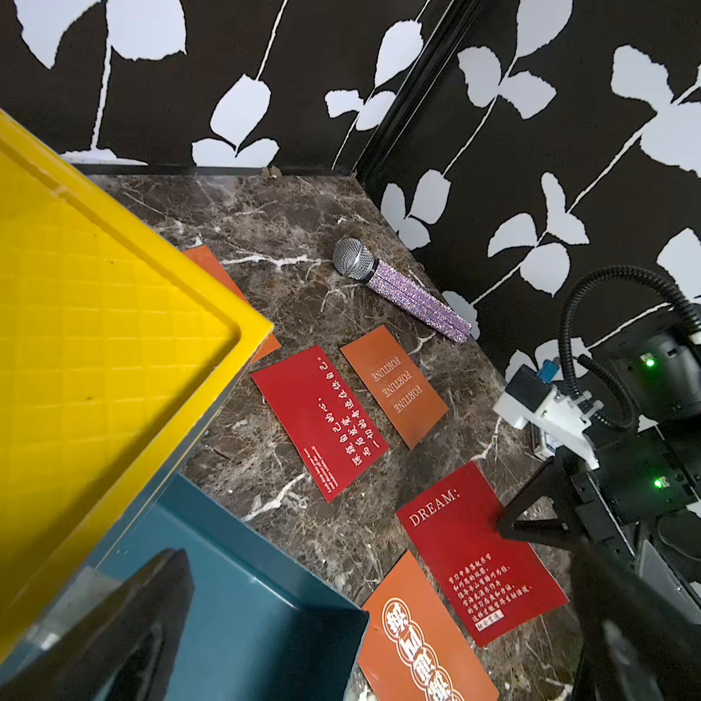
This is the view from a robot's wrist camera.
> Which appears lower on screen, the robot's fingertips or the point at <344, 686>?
the point at <344, 686>
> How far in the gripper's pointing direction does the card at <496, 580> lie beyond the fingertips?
15.9 centimetres
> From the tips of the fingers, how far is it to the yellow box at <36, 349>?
10.5 centimetres
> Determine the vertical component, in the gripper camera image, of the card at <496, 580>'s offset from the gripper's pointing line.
24.8 centimetres down
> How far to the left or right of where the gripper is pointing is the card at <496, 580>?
10.8 centimetres right
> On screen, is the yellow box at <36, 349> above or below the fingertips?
above
